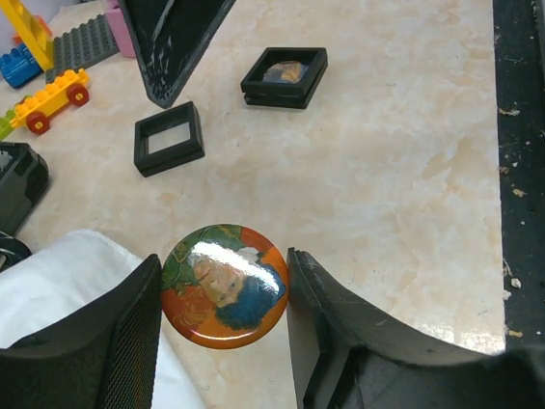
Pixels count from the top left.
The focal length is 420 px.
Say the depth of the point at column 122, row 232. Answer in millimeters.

about 385 millimetres

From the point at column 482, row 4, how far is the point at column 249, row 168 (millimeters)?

about 290 millimetres

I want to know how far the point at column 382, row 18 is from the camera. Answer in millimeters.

about 472 millimetres

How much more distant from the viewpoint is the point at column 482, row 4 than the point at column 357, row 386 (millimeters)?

about 370 millimetres

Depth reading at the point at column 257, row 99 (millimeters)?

about 436 millimetres

